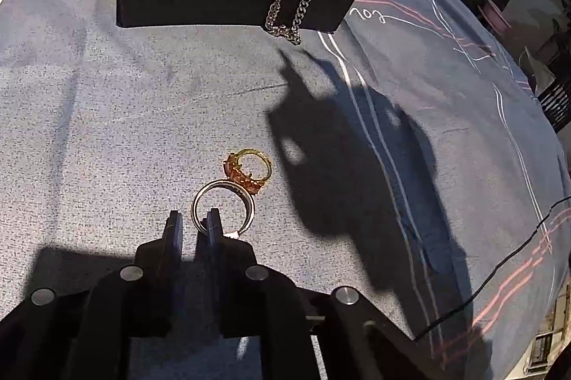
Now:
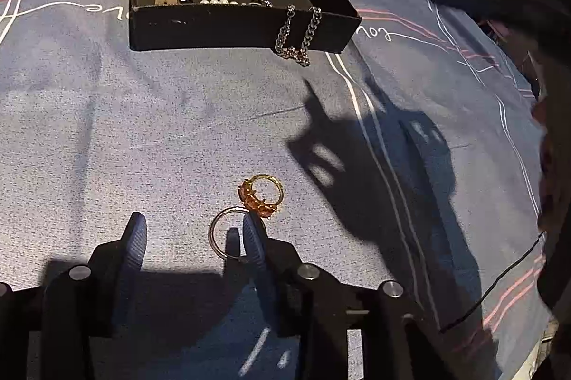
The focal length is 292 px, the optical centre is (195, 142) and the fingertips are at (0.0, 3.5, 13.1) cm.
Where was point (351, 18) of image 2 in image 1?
out of view
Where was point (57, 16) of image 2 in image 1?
out of view
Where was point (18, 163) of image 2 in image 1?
out of view
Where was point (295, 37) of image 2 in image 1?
[285, 15]
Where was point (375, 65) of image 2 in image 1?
[369, 46]
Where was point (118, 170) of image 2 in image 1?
[99, 143]
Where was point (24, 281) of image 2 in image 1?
out of view
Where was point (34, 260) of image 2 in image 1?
[10, 236]
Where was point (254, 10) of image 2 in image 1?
out of view
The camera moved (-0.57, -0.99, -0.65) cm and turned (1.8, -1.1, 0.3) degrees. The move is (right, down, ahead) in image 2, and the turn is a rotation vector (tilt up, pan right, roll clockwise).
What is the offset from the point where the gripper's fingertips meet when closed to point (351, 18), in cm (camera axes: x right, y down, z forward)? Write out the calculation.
Match in image 1: out of view, so can't triangulate
Estimated depth ≈ 21.3 cm
Right of the camera ≈ 13.7 cm
Down from the camera ≈ -10.9 cm
Offset = (right, down, depth) - fingertips = (13.7, -10.9, 21.3) - (0.0, 3.5, 13.1) = (13.7, -14.4, 8.2) cm
Between the fingers? no
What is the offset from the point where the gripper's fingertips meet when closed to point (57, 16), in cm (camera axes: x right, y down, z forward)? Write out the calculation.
Match in image 1: out of view, so can't triangulate
Estimated depth ≈ 21.8 cm
Right of the camera ≈ -12.0 cm
Down from the camera ≈ -11.0 cm
Offset = (right, down, depth) - fingertips = (-12.0, -11.0, 21.8) - (0.0, 3.5, 13.1) = (-12.0, -14.5, 8.7) cm
Between the fingers? no
